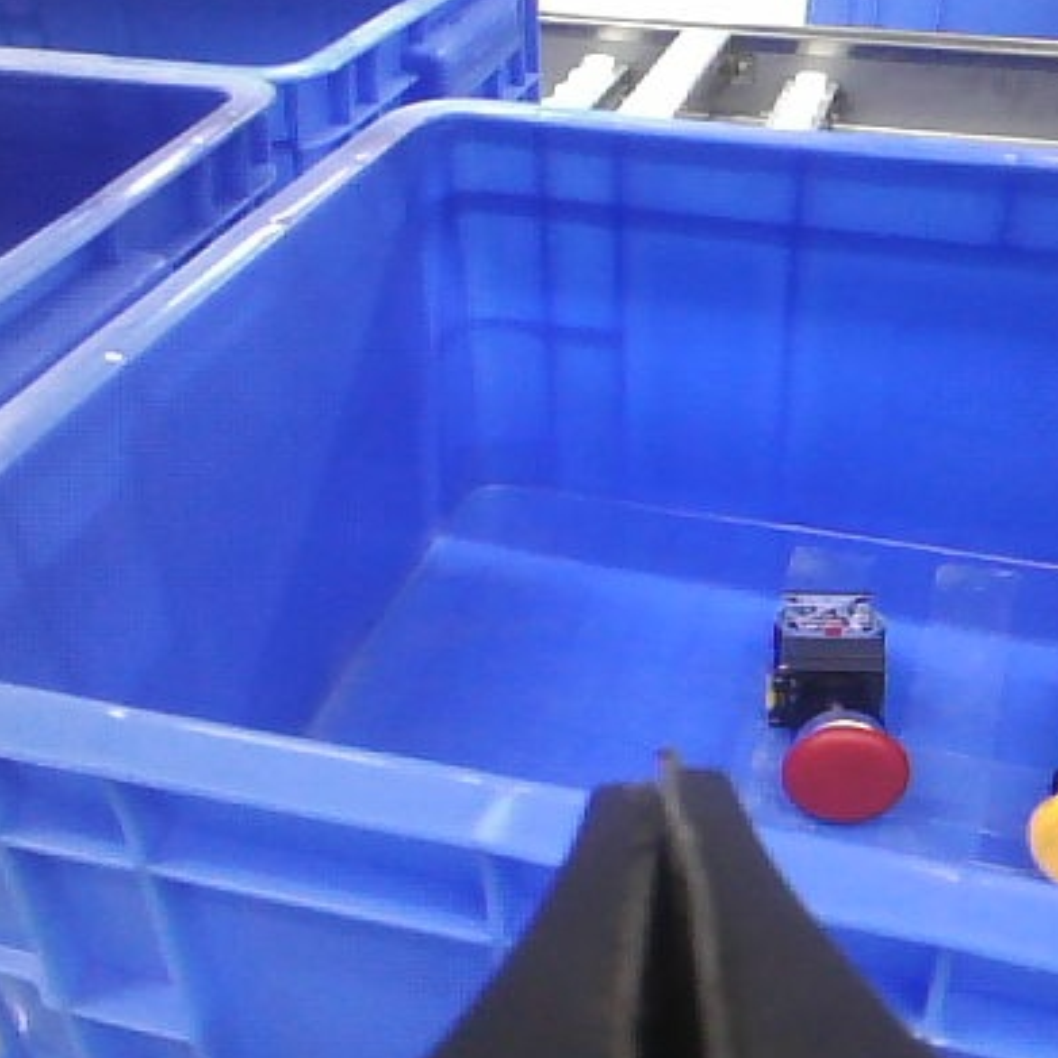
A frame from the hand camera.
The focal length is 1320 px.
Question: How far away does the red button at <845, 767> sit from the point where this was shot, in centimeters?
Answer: 37.9 cm.

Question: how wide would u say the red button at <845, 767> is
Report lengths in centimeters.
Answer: 3.3 cm.

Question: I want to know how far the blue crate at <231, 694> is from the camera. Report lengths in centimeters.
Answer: 36.9 cm.

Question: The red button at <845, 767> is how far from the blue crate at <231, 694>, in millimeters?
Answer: 174 mm.

